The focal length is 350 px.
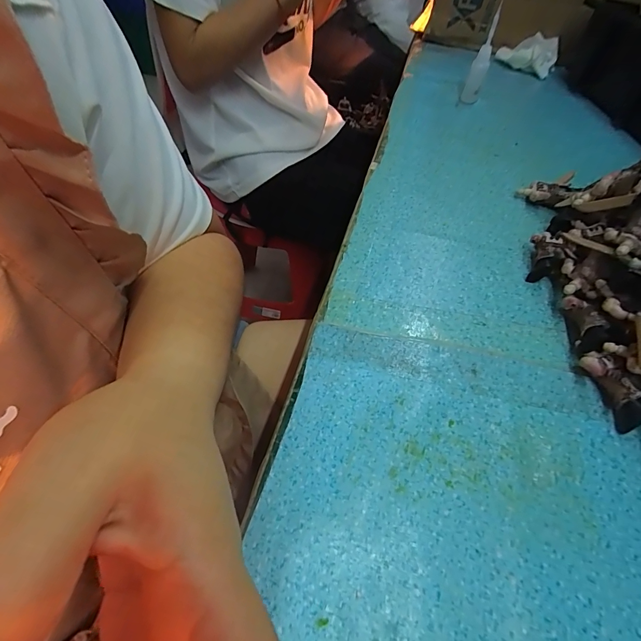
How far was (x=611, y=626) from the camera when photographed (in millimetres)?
160

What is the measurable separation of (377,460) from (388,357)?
7.1cm

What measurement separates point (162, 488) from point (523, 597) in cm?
17.5

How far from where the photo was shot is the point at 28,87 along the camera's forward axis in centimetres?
12.1

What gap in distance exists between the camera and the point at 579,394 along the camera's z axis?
23.2 centimetres

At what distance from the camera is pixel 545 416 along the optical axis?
0.732 ft

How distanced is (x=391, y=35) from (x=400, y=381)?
5.032ft

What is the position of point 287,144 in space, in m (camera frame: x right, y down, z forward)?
(-0.058, -0.306, 0.617)

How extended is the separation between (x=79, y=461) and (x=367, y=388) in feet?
0.548

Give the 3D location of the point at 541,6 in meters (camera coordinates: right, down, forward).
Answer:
(0.345, -0.490, 0.553)

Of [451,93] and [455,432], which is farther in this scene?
[451,93]

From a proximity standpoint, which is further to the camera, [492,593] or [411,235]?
[411,235]

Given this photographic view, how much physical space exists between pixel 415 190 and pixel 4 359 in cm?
35.5

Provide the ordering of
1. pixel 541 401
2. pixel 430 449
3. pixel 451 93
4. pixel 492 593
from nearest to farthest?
pixel 492 593 → pixel 430 449 → pixel 541 401 → pixel 451 93

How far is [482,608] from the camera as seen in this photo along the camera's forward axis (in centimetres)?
16.3

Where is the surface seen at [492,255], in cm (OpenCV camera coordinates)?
(15.2, -5.7, 31.4)

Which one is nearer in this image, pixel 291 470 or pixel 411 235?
pixel 291 470

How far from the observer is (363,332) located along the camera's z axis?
25.5 cm

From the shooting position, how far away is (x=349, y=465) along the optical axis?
0.198 m

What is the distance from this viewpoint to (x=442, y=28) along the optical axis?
25.63 inches

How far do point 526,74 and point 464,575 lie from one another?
73.5cm

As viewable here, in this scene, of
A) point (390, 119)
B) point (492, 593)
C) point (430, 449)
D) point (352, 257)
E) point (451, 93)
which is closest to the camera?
point (492, 593)

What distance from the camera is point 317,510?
184 millimetres
